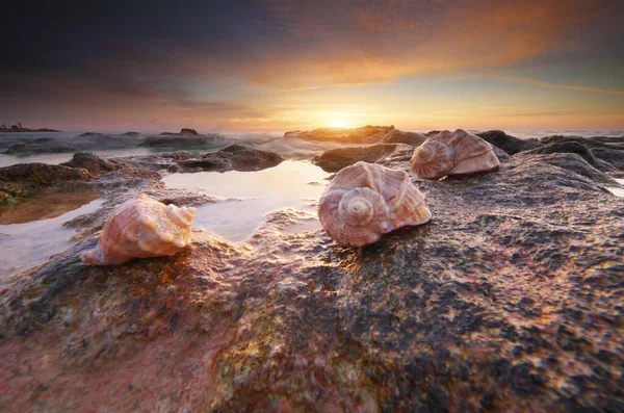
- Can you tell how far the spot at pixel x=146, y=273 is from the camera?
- 22.4 centimeters
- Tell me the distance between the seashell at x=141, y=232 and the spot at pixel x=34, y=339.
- 9.4 centimeters
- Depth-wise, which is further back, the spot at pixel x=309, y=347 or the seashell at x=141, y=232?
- the seashell at x=141, y=232
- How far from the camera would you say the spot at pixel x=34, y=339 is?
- 19.8 centimeters
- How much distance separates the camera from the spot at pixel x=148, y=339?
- 19.7 centimeters
